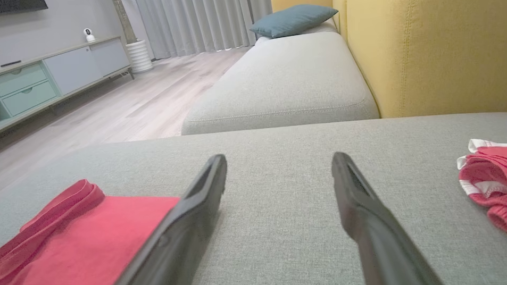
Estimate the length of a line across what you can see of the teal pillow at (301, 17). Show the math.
True span ≈ 50.8 cm
Opposite edges: (257, 33), (330, 7)
Apparent span = √((330 - 257)² + (33 - 7)²) = 77 px
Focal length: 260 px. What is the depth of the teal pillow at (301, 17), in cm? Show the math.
Distance = focal length × true span / apparent span = 260 × 50.8 / 77 = 171.5 cm
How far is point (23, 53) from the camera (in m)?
2.183
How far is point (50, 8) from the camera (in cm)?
243.1
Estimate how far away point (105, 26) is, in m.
3.066
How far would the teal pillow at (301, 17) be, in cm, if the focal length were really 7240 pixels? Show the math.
Distance = focal length × true span / apparent span = 7240 × 50.8 / 77 = 4776.5 cm
